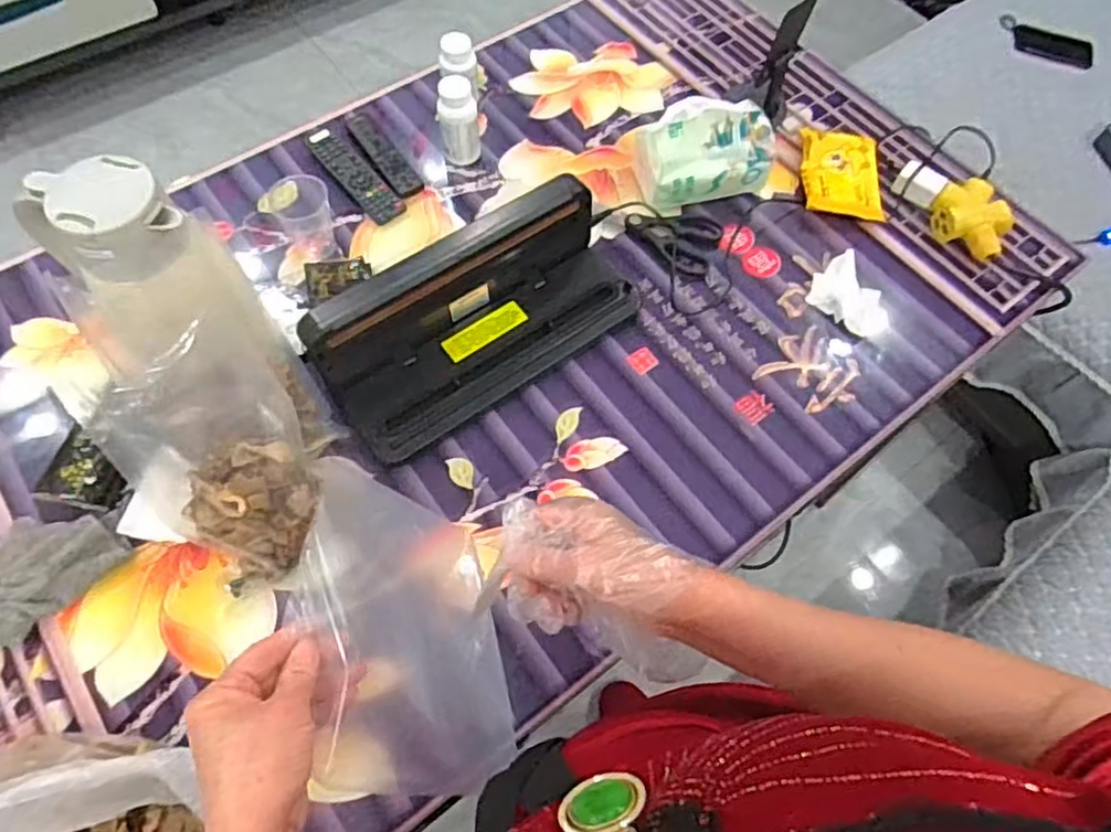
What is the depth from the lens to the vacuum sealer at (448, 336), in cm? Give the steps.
Edges: (309, 361), (591, 202)
Real size across the line of sight ≈ 35.8 cm
Apparent size = √((591 - 309)² + (361 - 202)²) = 324 px
Focal length ≈ 700 px
Distance from the camera = focal length · real size / apparent size = 700 · 35.8 / 324 = 77.3 cm
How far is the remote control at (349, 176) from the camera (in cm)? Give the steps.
Edges: (316, 132), (392, 220)
Real size across the line of sight ≈ 15.2 cm
Apparent size = √((392 - 316)² + (220 - 132)²) = 116 px
Distance from the camera = focal length · real size / apparent size = 700 · 15.2 / 116 = 91.7 cm
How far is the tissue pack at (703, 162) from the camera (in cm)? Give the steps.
Edges: (632, 155), (774, 155)
Real size across the line of sight ≈ 17.7 cm
Apparent size = 774 - 632 = 142 px
Distance from the camera = focal length · real size / apparent size = 700 · 17.7 / 142 = 87.3 cm
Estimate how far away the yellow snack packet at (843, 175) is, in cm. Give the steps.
Edges: (842, 132), (842, 216)
Real size across the line of sight ≈ 11.0 cm
Apparent size = 216 - 132 = 84 px
Distance from the camera = focal length · real size / apparent size = 700 · 11.0 / 84 = 91.7 cm
